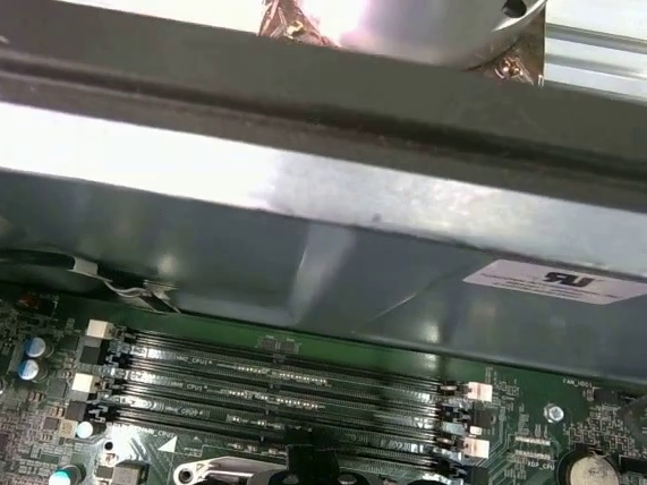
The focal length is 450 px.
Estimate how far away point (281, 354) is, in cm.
18.9
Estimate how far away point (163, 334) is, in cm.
18.8
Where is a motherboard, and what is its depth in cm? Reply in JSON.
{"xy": [74, 410], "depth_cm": 16.3}
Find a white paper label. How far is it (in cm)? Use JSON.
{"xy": [504, 274], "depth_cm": 8.6}
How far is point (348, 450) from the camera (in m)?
0.181
